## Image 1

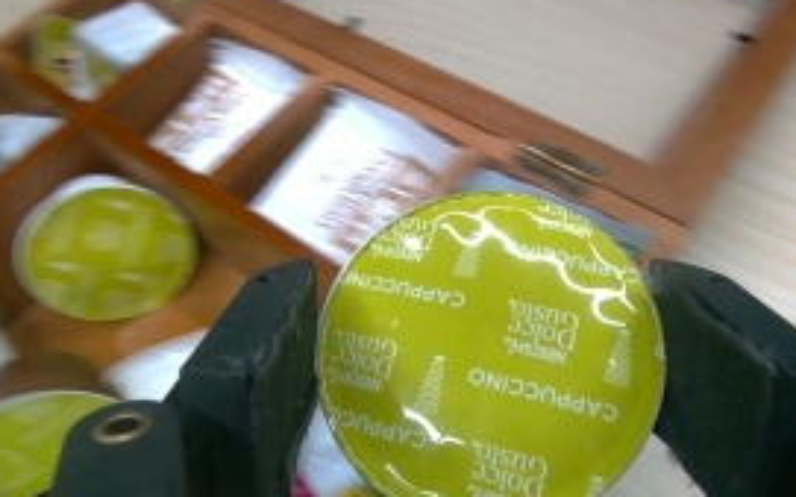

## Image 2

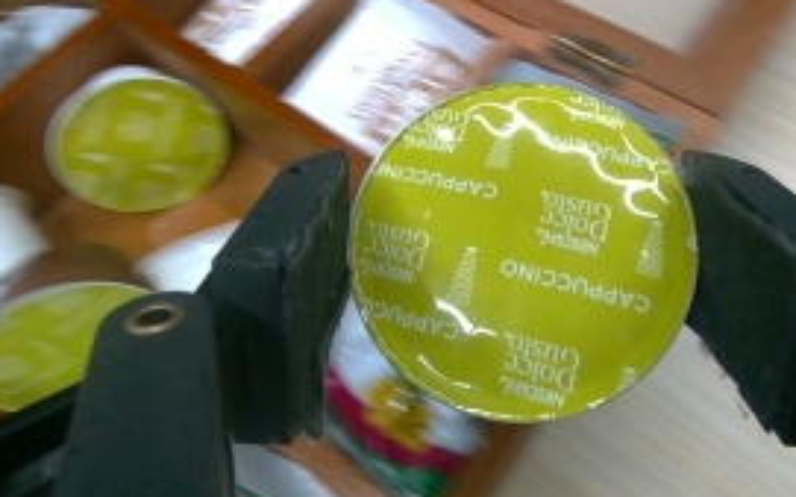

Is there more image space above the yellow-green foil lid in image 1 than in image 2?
Yes
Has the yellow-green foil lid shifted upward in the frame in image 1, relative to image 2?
No
